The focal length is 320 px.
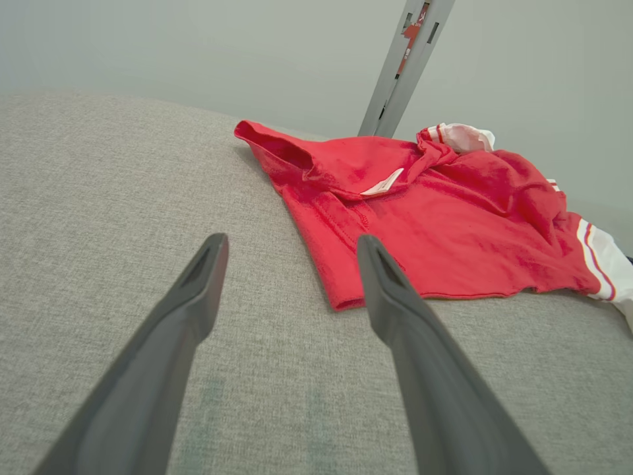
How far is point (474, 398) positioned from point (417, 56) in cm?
67.8

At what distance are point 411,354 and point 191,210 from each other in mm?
188

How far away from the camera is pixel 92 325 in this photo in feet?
0.48

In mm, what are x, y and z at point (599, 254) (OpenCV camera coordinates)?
(242, 14, 292)

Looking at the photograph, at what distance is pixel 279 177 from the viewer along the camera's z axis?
0.860 feet

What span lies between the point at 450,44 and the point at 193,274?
69.0cm

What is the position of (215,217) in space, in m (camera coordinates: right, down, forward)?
(-0.071, -0.014, 0.220)

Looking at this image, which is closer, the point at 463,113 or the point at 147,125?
the point at 147,125

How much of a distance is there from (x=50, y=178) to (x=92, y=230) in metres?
0.07

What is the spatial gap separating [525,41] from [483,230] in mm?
542

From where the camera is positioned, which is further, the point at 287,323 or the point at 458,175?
the point at 458,175

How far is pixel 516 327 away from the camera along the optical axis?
22.3 centimetres

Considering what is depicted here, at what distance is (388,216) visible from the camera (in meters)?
0.27

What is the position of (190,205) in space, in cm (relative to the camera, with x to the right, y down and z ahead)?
(-9.0, -2.3, 22.1)

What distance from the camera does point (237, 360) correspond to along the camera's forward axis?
0.511 ft

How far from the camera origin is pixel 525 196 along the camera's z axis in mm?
307

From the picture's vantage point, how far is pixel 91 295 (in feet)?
0.51

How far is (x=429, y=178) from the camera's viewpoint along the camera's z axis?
316 mm

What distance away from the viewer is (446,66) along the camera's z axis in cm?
62.2

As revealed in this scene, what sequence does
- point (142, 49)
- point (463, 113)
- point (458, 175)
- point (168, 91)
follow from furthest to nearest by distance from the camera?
point (463, 113)
point (168, 91)
point (142, 49)
point (458, 175)

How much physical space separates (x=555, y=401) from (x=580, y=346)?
0.06 m

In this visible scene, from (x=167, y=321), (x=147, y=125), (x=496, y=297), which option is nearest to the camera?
(x=167, y=321)

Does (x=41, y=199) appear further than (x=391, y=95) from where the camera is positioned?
No
